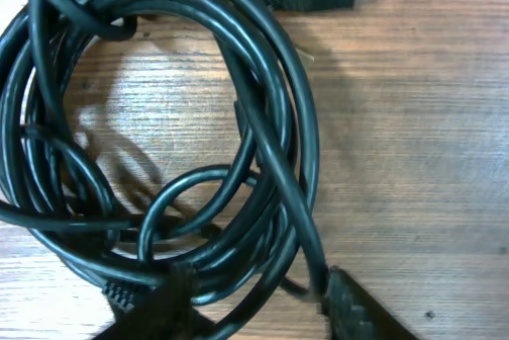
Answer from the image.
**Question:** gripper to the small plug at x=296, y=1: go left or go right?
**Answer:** Right.

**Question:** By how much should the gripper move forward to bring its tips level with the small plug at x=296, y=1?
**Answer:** 2.9 in.

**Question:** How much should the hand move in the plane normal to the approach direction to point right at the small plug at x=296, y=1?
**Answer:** 0.5 in right, then 2.9 in up.

